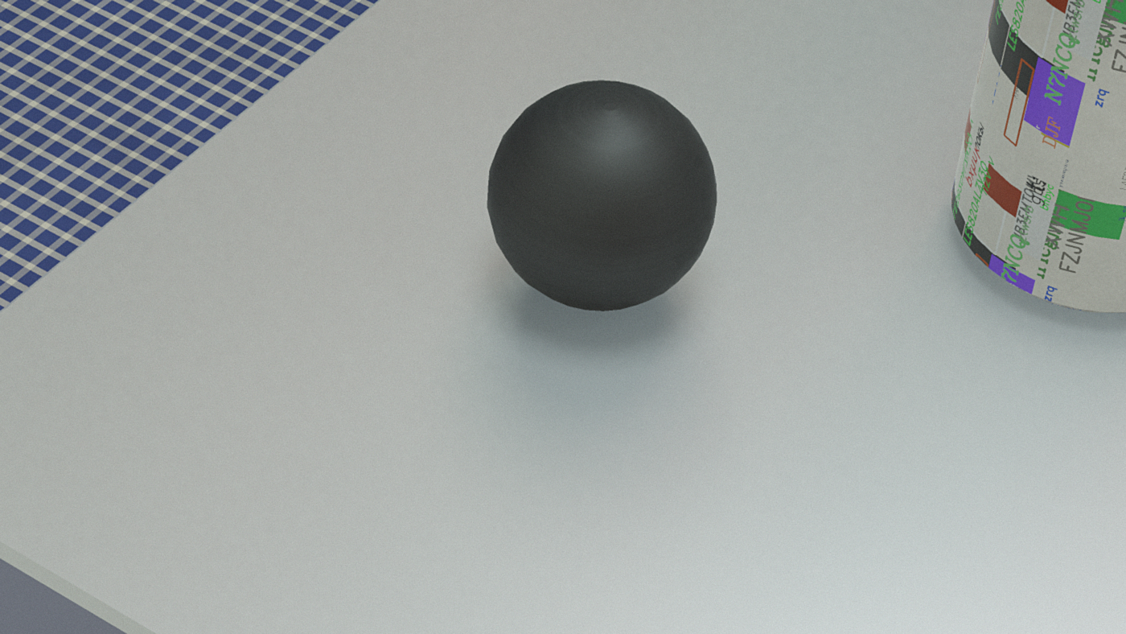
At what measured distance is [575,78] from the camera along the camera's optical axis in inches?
23.93

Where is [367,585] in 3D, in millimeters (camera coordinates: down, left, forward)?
(51, 37, 495)

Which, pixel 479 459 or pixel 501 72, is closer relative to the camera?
pixel 479 459

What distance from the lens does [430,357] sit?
540 millimetres

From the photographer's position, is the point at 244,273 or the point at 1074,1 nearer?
the point at 1074,1

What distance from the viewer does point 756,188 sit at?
0.584 meters

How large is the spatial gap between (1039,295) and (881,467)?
0.059 m

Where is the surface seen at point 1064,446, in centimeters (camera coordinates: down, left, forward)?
(2.6, -10.2, 53.2)

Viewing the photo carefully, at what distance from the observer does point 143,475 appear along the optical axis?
0.512 m

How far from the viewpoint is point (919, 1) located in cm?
63.7

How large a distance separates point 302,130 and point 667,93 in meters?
0.085

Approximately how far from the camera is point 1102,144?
0.523 m

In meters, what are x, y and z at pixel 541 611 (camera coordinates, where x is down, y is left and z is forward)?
(0.055, 0.004, 0.493)

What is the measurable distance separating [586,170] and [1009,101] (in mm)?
89

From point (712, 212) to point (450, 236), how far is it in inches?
2.48

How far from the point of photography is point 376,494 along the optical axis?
51.2 centimetres

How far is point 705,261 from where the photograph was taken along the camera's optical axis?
565 millimetres

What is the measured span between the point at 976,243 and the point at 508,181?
106mm

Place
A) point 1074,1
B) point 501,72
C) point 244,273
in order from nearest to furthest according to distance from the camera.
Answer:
point 1074,1
point 244,273
point 501,72

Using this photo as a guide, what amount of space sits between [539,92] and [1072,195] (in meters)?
0.133

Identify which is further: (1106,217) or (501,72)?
(501,72)

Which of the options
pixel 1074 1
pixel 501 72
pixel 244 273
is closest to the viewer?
pixel 1074 1

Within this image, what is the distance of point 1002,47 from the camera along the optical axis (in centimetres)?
53.2
